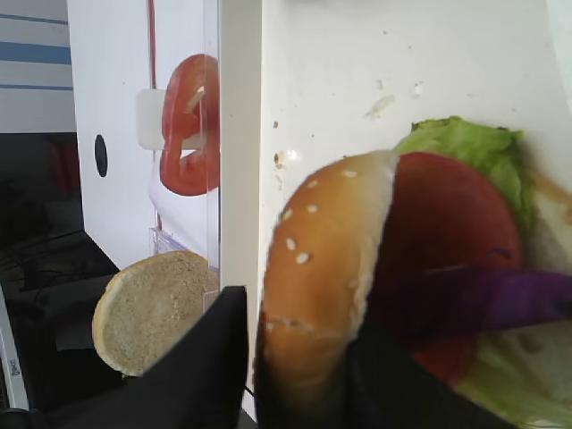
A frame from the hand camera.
Question: Gripper vs the tomato slice at (450,216) in the camera picture: move up or move down to point straight at it?
Answer: Up.

Question: How far is the pale bottom bun at (149,304) from where the fingertips are?
Answer: ~8.1 inches.

Question: Sideways distance, fingertips to the tomato slice at (450,216)?
Answer: 1.9 inches right.

Question: The pale green crinkly lettuce leaf at (487,147) is on the left or the right of the end effector?
Answer: Right.

Question: Would the gripper still be short of the tomato slice at (450,216) after advancing 0.4 inches in the direction it points? Yes or no?
Answer: Yes.

